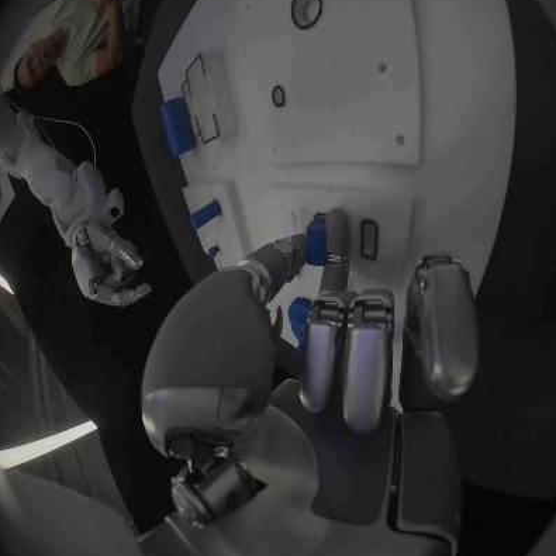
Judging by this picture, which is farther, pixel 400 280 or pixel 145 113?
pixel 145 113

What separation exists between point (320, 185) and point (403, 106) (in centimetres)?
7.4

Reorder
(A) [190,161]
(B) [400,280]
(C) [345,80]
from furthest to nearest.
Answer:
(A) [190,161], (B) [400,280], (C) [345,80]

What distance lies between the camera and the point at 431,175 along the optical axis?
0.077 metres

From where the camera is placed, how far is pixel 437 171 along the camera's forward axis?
73 mm

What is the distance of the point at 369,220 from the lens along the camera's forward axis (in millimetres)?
111

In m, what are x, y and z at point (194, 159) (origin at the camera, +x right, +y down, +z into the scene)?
(-0.125, -0.138, 0.252)

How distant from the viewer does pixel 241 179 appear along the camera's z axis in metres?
0.200

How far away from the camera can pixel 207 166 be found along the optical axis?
23.6 centimetres

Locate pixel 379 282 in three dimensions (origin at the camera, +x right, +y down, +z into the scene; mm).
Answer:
(77, 3, 135)

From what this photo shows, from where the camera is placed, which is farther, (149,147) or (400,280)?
(149,147)

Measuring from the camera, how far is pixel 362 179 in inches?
4.30

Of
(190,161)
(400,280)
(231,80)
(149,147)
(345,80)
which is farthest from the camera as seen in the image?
(149,147)

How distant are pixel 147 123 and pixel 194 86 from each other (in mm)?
341

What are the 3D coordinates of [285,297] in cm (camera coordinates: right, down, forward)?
(0.9, 2.1, 25.8)

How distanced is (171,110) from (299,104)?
7.40 inches

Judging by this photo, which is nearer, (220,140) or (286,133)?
(286,133)

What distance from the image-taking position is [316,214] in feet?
0.457

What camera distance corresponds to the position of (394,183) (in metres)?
0.095

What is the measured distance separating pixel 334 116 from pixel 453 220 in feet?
0.276

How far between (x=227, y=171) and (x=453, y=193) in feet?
0.710

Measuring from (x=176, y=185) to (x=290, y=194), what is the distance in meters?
0.340

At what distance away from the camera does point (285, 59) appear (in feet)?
0.306
